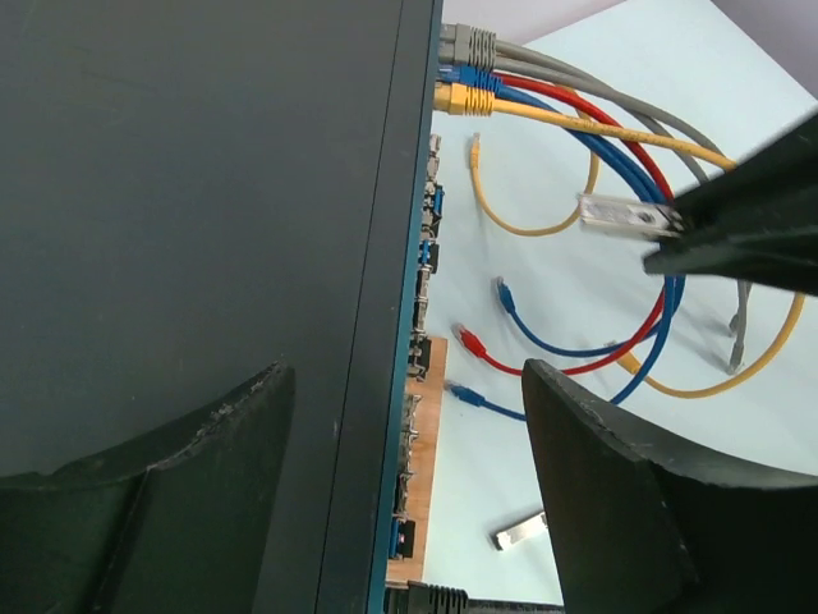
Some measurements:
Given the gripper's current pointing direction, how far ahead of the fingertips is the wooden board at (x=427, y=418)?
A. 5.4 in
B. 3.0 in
A
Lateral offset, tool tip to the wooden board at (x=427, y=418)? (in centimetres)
1.5 cm to the right
